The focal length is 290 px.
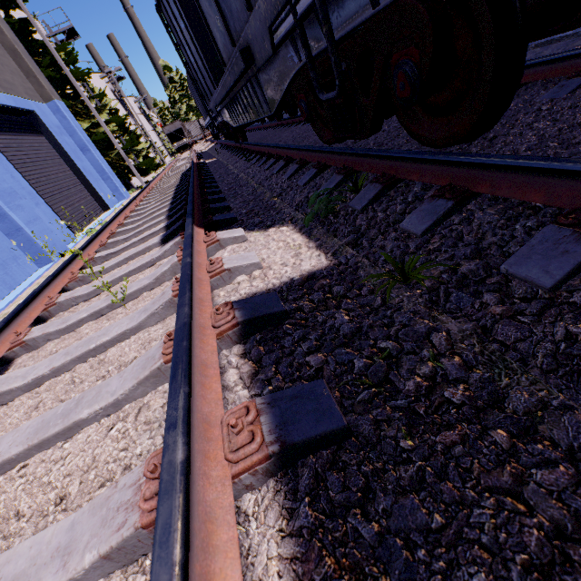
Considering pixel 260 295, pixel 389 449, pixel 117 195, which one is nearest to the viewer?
pixel 389 449

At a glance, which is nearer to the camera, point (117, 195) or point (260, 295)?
point (260, 295)

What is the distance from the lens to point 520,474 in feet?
2.62

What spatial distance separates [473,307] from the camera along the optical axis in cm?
130

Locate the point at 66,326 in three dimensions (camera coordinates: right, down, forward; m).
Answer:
(-2.18, 0.35, 2.83)

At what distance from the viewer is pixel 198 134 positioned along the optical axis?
207ft

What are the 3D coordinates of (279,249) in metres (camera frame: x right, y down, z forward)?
(-0.10, -0.37, 2.59)

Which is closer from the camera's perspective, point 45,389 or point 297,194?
point 45,389

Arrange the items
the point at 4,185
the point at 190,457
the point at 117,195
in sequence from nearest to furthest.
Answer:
the point at 190,457 < the point at 4,185 < the point at 117,195

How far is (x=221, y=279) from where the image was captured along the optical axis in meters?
2.25

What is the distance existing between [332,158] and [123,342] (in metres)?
3.08

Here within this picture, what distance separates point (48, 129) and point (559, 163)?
17.5 metres

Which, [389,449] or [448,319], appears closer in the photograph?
[389,449]

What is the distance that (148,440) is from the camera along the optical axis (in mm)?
1332

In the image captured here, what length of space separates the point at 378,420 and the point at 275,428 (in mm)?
366

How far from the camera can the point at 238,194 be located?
5164 millimetres

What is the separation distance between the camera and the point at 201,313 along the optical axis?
66.4 inches

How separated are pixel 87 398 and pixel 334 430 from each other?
1.50 m

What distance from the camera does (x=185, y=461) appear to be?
31.6 inches

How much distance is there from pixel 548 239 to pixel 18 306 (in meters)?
4.55

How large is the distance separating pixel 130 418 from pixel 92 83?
1874 inches

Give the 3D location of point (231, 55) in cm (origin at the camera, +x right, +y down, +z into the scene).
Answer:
(-92, -368, 455)

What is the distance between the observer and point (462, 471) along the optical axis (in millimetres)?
844
